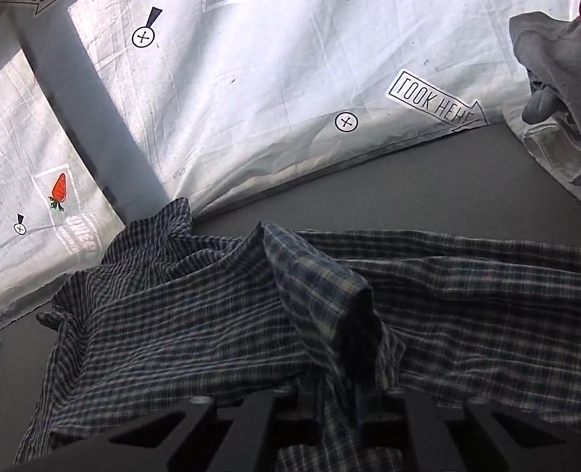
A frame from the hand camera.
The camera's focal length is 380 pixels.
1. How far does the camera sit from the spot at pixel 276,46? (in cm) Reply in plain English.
Somewhere near 42.0 cm.
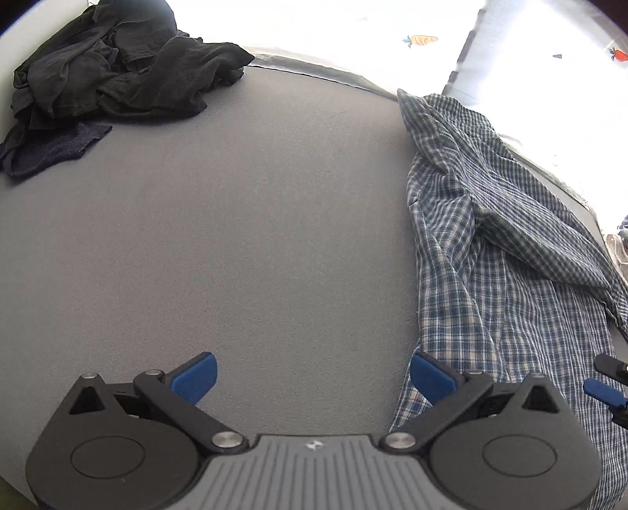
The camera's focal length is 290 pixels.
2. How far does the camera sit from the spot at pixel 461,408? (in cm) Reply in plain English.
Somewhere near 7.0 cm.
